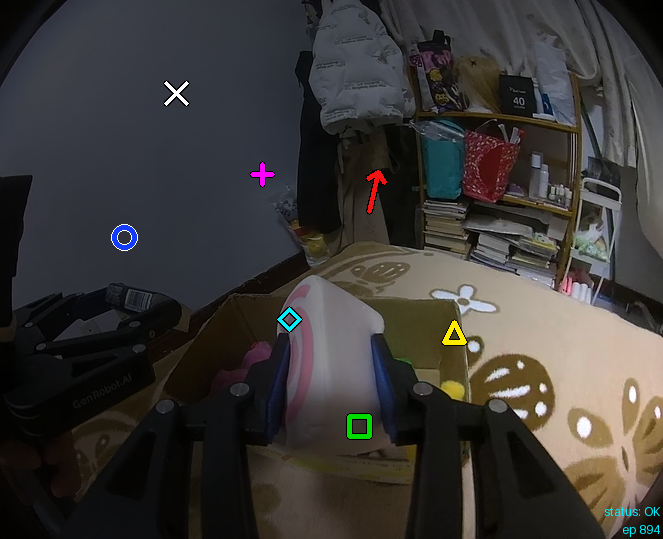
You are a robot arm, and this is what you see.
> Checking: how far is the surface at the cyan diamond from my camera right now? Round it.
11 centimeters
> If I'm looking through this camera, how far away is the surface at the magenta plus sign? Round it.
110 centimeters
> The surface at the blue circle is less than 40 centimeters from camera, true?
no
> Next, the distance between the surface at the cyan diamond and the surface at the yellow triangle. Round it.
16 centimeters
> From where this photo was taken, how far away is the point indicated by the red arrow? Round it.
106 centimeters
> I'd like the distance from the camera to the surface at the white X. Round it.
70 centimeters
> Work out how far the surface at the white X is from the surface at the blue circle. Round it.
62 centimeters
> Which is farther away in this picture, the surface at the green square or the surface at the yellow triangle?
the surface at the yellow triangle
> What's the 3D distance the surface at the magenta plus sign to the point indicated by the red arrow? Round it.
53 centimeters
